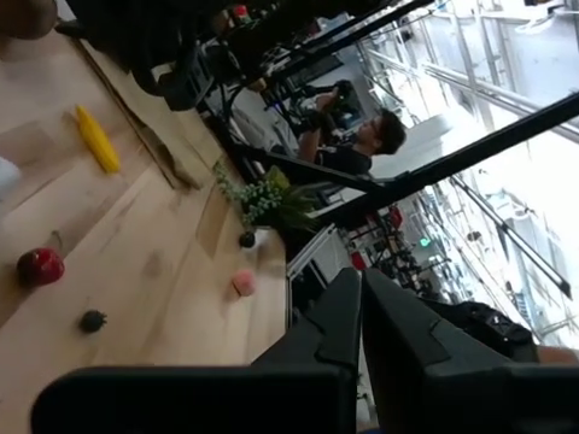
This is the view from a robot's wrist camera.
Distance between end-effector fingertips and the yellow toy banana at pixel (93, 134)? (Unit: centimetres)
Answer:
34.5 centimetres
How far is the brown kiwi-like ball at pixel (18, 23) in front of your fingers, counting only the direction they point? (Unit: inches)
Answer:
9.6 inches
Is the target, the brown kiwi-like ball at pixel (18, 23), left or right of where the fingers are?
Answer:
Left
